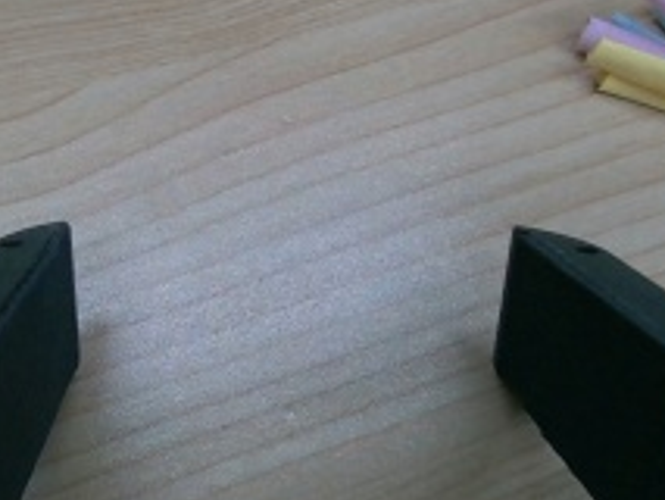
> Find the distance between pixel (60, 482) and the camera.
Roughly 9.6 centimeters
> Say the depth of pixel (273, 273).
Roughly 11.7 centimeters
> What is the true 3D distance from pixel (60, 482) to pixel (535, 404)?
Roughly 6.8 centimeters
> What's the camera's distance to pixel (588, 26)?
Roughly 14.8 centimeters
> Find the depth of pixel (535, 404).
Roughly 9.6 centimeters
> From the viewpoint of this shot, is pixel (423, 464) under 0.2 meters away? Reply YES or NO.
YES
